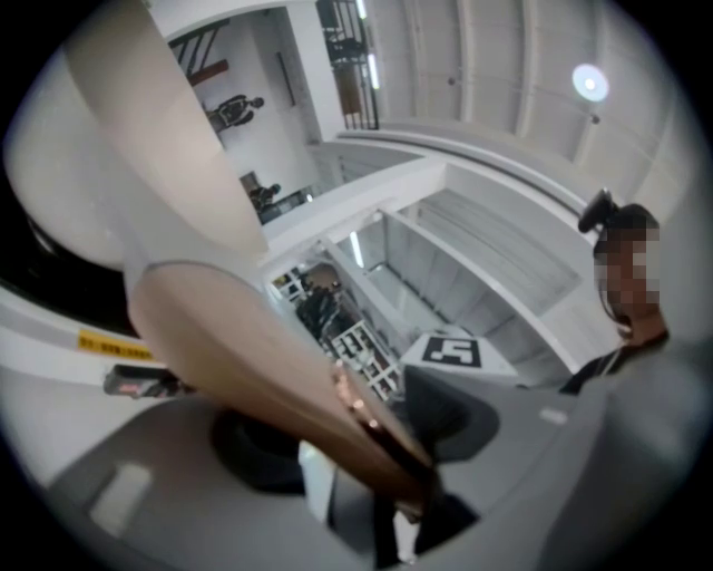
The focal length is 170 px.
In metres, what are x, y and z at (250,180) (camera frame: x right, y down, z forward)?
(-2.417, -2.361, 3.014)

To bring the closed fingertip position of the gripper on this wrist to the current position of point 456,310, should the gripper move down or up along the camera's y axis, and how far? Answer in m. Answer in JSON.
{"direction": "down", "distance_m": 0.101}

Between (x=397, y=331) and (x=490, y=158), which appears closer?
(x=397, y=331)

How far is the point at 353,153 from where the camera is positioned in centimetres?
203.7

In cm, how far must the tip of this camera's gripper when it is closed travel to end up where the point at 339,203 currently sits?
95.1

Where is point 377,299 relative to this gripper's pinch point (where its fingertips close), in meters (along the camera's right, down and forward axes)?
(0.065, 0.001, 0.526)

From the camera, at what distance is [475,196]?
1103 millimetres

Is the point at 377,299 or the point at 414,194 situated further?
the point at 414,194

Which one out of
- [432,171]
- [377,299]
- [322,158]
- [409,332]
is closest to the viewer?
[409,332]

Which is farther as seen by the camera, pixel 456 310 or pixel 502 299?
pixel 456 310

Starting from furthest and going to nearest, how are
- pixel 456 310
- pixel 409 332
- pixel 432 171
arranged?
pixel 432 171 > pixel 456 310 > pixel 409 332

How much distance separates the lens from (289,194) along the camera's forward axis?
12.698 ft

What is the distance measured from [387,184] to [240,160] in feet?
12.35

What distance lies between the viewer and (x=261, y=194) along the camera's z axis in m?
2.48

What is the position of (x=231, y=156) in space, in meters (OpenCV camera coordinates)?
(-2.645, -2.688, 2.477)

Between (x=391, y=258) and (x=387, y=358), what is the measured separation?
4710 mm

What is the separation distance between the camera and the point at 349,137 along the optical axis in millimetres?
2319

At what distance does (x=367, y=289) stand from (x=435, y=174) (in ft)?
3.87

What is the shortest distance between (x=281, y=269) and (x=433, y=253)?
879 millimetres

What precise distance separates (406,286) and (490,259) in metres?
1.12

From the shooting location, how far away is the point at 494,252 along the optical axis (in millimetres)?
1463

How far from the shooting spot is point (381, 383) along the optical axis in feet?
15.59

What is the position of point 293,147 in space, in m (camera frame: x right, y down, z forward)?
(-1.494, -3.197, 3.107)

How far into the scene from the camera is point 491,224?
1.33 m

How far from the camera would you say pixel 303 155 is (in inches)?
132.69

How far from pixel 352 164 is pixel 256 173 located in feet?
7.54

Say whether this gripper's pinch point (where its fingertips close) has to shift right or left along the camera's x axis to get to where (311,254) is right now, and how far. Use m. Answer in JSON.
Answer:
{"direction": "left", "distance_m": 0.296}
